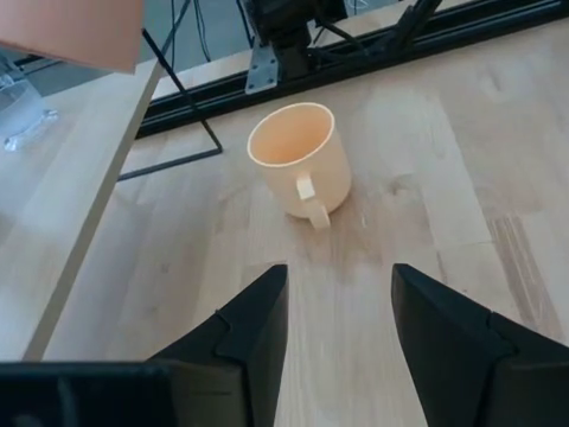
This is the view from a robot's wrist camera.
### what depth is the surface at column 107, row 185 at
About 31.7 cm

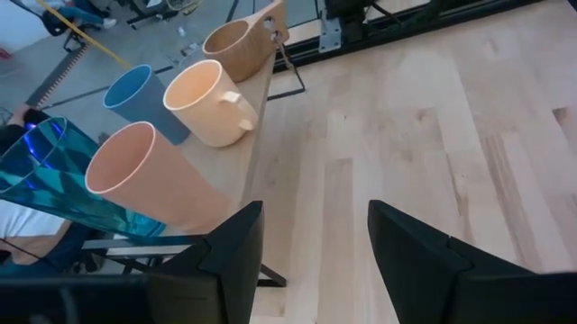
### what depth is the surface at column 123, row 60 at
About 339.3 cm

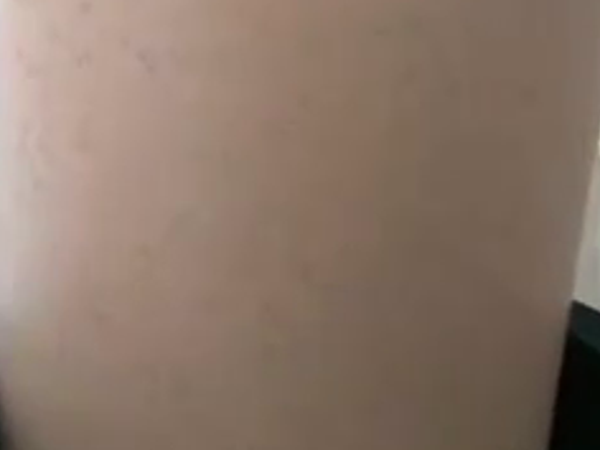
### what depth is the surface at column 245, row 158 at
About 6.1 cm

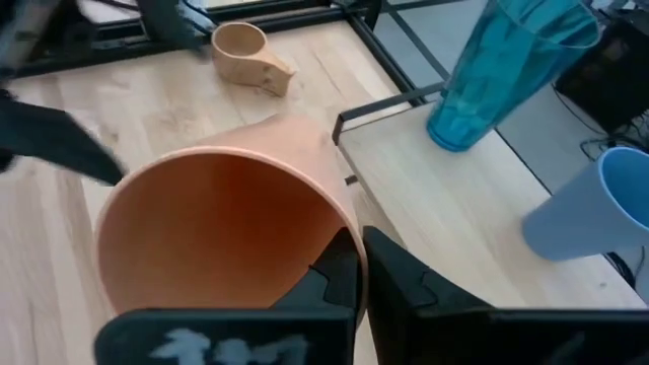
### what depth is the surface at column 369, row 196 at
About 33.9 cm

